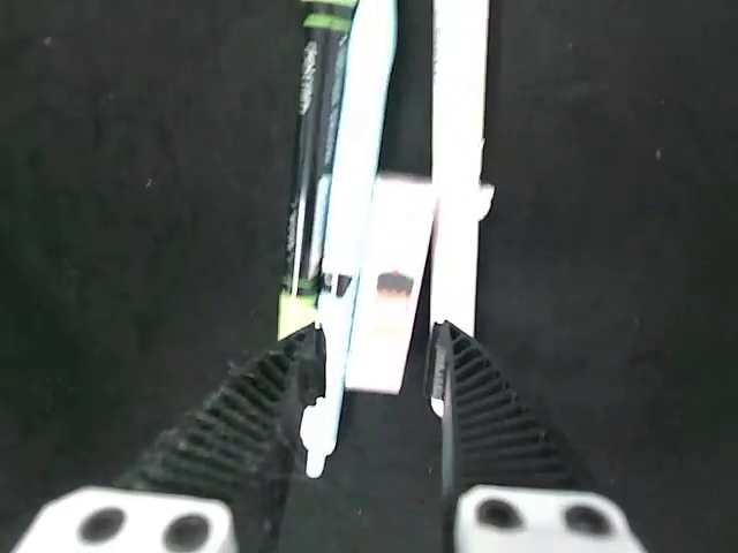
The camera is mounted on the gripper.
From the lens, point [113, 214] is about 156 mm away.
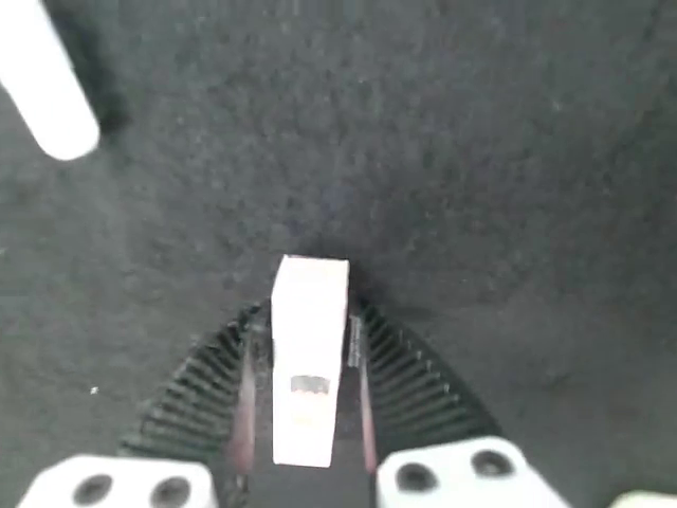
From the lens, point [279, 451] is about 137 mm away.
